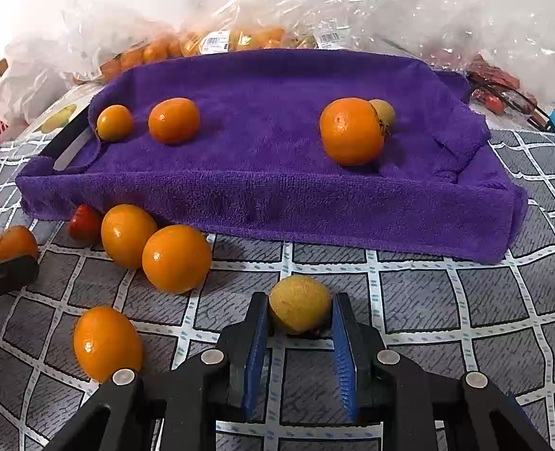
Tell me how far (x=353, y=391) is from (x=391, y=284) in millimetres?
71

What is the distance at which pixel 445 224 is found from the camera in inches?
4.85

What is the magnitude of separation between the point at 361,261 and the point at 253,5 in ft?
1.218

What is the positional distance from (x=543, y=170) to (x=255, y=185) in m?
0.233

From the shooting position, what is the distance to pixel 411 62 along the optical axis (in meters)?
0.234

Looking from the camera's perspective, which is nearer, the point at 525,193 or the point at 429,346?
the point at 429,346

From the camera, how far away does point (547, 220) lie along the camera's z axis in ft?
0.413

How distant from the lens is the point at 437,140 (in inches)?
7.04

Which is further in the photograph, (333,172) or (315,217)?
(333,172)

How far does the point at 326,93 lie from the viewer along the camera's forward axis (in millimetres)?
249

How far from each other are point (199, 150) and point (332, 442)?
0.194 m

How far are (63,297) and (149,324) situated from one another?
2.60 inches

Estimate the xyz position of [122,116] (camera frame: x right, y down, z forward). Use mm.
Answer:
(-137, -95, 218)

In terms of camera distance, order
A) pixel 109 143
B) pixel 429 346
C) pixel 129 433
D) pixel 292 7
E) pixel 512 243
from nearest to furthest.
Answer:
pixel 129 433 → pixel 429 346 → pixel 512 243 → pixel 109 143 → pixel 292 7

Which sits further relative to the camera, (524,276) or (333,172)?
(333,172)

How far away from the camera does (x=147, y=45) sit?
375 millimetres

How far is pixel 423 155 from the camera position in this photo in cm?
17.9

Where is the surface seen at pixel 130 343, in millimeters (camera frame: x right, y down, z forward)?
(-61, 48, 103)

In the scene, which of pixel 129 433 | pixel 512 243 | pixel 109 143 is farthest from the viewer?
pixel 109 143

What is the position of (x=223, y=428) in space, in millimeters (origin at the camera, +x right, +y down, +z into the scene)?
(-22, 77, 90)

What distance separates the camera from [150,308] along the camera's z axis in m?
0.130

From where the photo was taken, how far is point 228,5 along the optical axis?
1.057ft

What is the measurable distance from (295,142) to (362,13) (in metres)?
0.198
